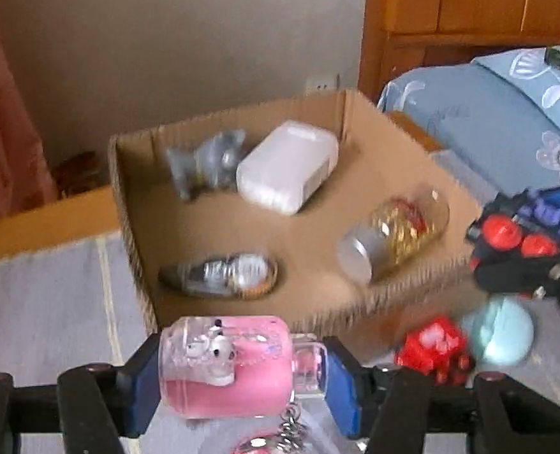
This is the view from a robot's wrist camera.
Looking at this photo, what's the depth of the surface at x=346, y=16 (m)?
0.983 m or so.
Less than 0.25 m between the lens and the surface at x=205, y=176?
nope
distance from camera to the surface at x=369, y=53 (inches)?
It's about 36.1 in away.
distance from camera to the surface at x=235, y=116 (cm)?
That's 44.2 cm.
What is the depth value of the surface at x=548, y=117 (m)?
Around 0.764 m.
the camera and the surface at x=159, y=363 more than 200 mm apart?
nope
